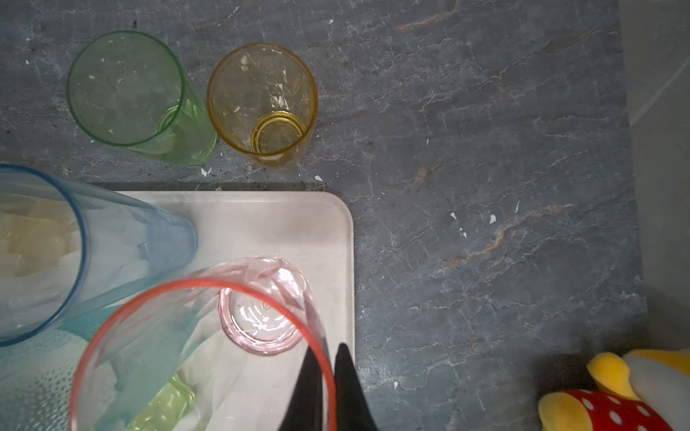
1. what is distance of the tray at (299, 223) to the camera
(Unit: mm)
around 267 mm
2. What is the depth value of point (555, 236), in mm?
around 287 mm
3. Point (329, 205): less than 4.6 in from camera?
no
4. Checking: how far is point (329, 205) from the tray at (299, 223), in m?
around 0.039 m
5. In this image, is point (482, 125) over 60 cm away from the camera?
no
